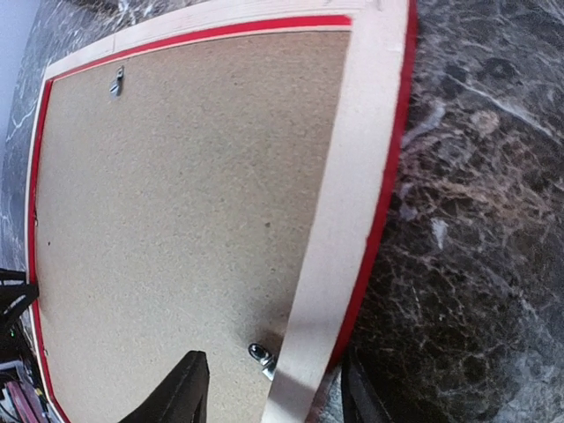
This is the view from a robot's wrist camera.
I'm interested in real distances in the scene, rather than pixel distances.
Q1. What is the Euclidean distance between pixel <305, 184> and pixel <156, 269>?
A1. 8 centimetres.

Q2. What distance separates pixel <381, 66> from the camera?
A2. 7 centimetres.

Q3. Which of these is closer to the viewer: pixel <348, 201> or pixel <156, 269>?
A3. Pixel <348, 201>.

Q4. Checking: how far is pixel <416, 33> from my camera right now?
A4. 8 centimetres.

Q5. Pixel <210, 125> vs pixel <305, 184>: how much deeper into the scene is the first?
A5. 2 centimetres.

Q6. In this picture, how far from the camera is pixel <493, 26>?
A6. 7 centimetres.

